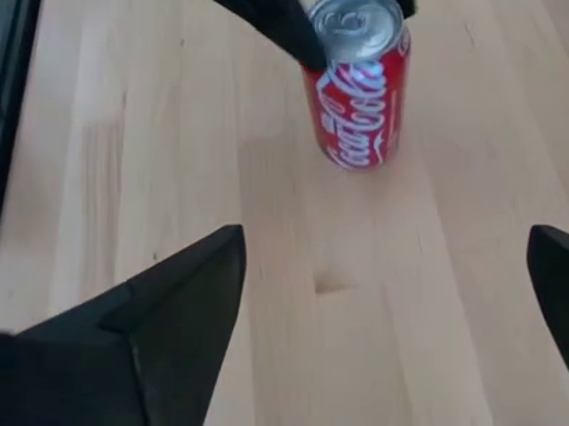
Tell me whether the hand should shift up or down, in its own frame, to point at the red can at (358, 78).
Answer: Move up.
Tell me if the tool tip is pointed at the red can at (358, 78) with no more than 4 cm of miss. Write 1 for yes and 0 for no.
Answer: 1
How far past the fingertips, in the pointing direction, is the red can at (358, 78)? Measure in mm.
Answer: Something like 145 mm.
